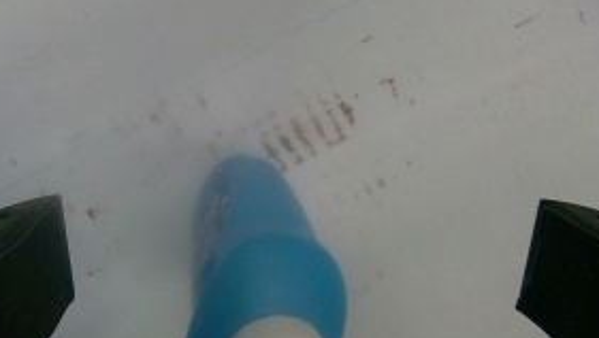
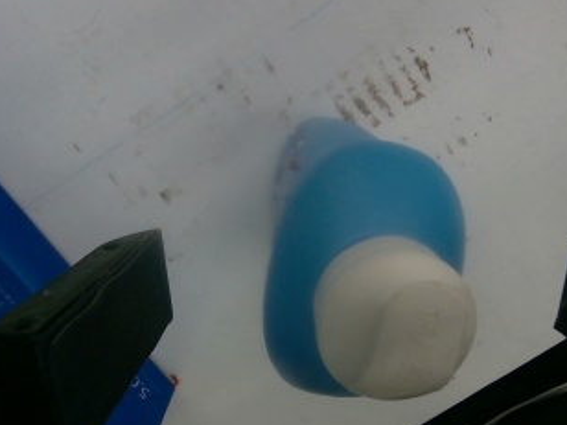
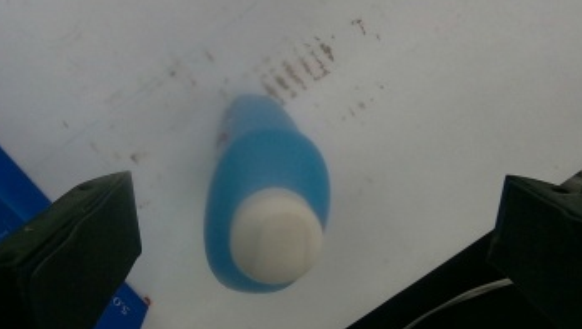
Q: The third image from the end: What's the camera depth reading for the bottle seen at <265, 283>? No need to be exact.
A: about 146 millimeters
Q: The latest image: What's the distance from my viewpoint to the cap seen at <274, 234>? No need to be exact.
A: about 116 millimeters
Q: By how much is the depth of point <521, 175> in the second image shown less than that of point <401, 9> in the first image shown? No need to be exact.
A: 46 millimeters
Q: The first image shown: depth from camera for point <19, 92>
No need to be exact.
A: about 267 millimeters
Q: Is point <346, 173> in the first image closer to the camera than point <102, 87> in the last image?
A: no
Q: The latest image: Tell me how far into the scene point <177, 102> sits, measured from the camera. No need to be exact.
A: about 287 millimeters
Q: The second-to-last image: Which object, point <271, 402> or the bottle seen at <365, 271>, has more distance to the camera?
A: point <271, 402>
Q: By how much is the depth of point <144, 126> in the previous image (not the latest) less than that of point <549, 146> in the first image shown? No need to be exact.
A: 94 millimeters
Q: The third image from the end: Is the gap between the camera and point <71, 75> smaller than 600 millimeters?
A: yes
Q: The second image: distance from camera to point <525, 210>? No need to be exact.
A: about 265 millimeters
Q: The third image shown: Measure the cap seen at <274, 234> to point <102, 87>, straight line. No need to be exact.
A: about 228 millimeters
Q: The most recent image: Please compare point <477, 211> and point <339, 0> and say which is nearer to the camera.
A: point <339, 0>
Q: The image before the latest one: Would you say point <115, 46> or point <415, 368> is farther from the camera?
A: point <115, 46>
